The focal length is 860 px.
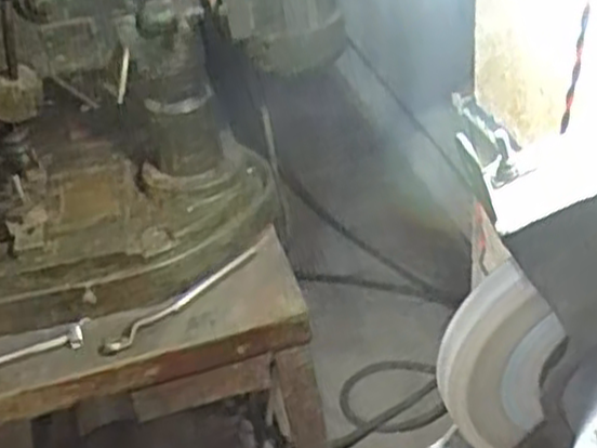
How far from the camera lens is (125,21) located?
1065 millimetres

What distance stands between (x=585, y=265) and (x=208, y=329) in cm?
69.1

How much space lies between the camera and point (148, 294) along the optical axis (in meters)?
1.141

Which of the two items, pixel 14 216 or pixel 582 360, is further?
pixel 14 216

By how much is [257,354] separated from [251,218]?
200 mm

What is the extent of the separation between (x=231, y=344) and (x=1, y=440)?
811 mm

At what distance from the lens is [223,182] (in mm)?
1209

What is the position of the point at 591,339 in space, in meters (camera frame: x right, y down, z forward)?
(0.170, 0.067, 0.496)

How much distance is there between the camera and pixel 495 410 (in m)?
0.527

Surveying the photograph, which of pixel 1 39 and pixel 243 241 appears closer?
pixel 1 39

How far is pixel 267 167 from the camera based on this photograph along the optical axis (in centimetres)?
129.1

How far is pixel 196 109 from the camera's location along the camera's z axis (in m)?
1.167

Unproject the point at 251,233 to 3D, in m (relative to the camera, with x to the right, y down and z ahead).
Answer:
(-0.066, 0.013, 1.208)

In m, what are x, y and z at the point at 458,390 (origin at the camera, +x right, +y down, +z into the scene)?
(0.095, 0.099, 0.510)

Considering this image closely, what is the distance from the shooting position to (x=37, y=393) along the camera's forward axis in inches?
41.31

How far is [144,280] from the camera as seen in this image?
1145 millimetres

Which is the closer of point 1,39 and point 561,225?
point 561,225

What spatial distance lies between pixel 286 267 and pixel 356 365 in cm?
74.1

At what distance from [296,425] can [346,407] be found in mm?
588

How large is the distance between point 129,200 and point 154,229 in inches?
2.76

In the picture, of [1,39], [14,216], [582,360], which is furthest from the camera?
[14,216]

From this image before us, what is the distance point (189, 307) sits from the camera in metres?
1.137

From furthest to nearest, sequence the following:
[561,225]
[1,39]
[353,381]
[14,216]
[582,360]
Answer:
[353,381] → [14,216] → [1,39] → [582,360] → [561,225]
